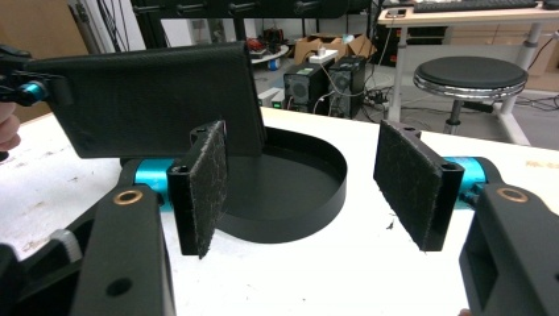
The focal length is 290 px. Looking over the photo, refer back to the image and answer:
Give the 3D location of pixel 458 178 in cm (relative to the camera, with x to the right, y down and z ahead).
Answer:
(4.8, 0.5, 7.5)

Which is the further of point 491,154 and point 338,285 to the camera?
point 491,154

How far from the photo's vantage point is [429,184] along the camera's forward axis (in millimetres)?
81

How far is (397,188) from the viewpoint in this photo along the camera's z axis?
10.1 cm

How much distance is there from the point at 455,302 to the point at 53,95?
13.56 inches

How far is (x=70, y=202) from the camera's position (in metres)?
0.339

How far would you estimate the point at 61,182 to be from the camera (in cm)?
37.7

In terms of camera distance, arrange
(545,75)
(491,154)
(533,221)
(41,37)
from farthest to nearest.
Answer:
(545,75) > (41,37) > (491,154) > (533,221)

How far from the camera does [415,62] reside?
1596mm

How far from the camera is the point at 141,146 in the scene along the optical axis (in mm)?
258

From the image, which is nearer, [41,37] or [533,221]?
[533,221]

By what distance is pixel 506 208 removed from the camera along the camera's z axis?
0.209 feet

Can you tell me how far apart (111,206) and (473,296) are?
9.1cm

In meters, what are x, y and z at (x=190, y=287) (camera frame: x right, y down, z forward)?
(-0.071, 0.104, 0.228)

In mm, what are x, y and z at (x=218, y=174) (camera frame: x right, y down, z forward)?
(-21, 6, 100)

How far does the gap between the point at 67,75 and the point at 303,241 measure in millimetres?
239

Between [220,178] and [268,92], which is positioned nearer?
[220,178]

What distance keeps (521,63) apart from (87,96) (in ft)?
5.793

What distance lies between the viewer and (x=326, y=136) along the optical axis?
43.6cm

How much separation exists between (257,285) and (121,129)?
176mm

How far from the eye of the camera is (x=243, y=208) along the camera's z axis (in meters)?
0.299

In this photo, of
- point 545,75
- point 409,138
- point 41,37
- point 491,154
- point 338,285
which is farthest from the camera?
point 545,75

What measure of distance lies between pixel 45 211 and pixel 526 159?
57.2 cm
